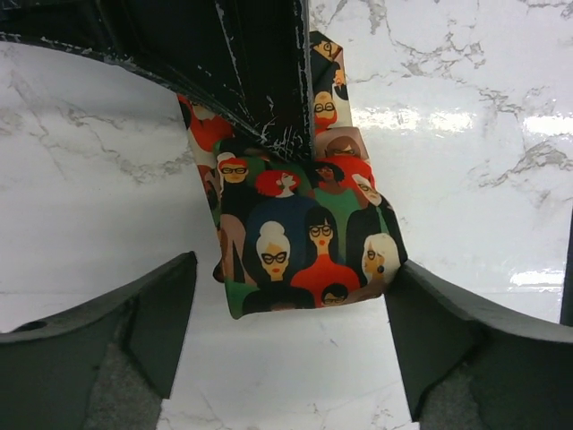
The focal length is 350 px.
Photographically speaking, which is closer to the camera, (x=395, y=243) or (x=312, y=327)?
(x=395, y=243)

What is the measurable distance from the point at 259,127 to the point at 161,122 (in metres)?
0.06

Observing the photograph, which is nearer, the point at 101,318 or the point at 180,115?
the point at 101,318

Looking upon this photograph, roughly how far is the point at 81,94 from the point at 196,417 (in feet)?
0.56

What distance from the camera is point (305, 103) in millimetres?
127

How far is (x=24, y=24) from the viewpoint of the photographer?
10.0 cm

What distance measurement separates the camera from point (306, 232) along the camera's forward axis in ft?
0.39

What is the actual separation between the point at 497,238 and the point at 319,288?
0.12 metres

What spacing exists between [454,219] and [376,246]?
0.264ft

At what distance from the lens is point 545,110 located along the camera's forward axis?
0.18 m

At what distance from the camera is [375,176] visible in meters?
0.17

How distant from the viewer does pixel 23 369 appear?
5.3 cm

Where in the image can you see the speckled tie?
(304,242)

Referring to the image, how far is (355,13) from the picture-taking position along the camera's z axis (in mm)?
166

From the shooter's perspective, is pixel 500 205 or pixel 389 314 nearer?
pixel 389 314

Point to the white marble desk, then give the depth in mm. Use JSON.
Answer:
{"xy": [466, 134], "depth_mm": 176}

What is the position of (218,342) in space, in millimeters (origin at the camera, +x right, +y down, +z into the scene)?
(-37, 64, 178)

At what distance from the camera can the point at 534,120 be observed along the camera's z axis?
178mm

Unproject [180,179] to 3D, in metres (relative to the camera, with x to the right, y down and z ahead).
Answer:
(-0.053, -0.018, 0.168)
